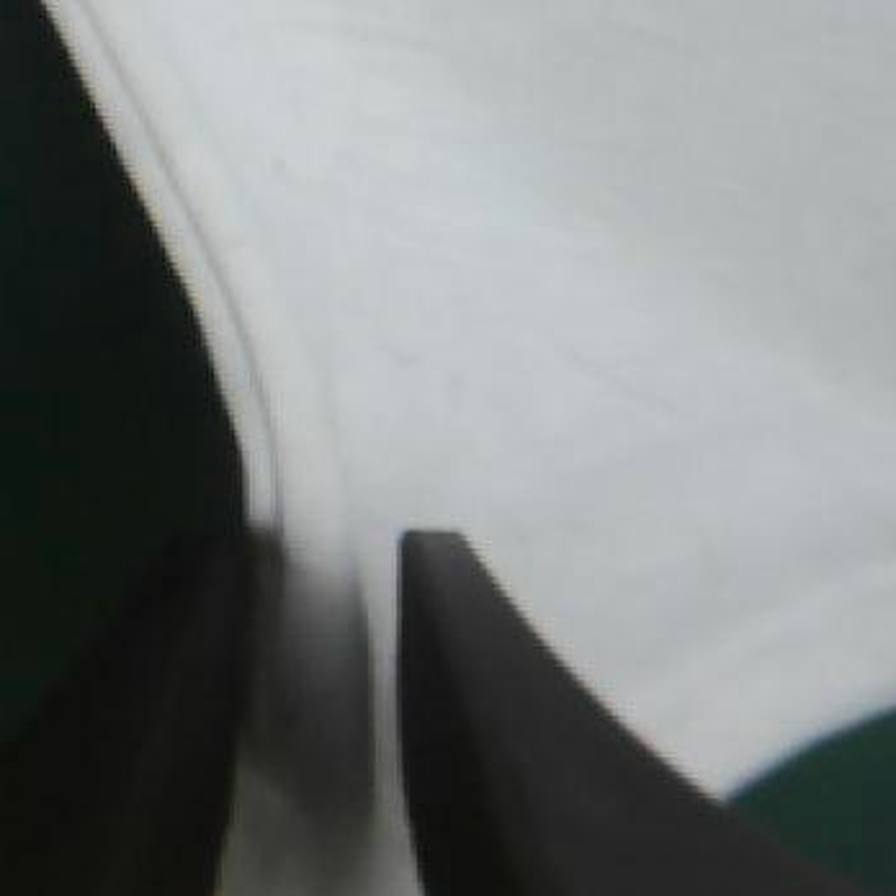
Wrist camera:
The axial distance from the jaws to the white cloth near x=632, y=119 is 3 in.
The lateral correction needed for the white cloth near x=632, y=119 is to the right.
